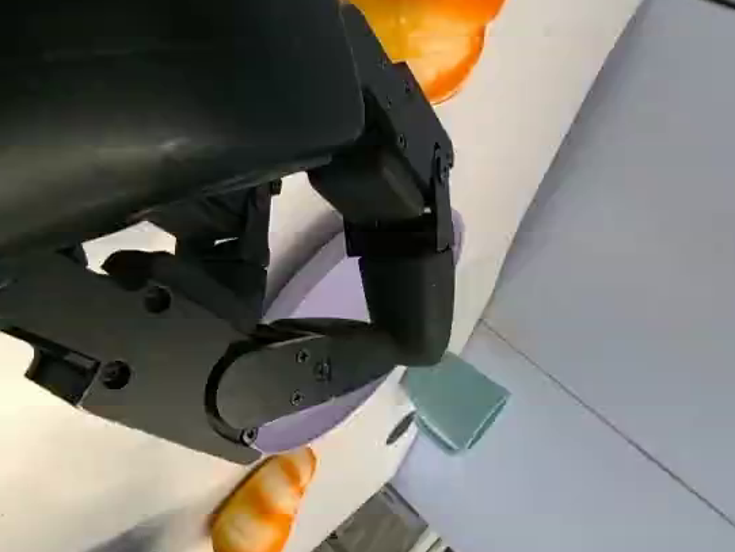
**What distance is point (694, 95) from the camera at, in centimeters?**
I'd say 46.5 cm.

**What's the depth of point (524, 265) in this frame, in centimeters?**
62.9 cm or so.

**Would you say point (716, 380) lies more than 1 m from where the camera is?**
Nope

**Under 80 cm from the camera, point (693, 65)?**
Yep

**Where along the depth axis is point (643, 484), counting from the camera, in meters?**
That's 0.591 m.

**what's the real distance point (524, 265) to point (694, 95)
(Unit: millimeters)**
About 244 mm apart.

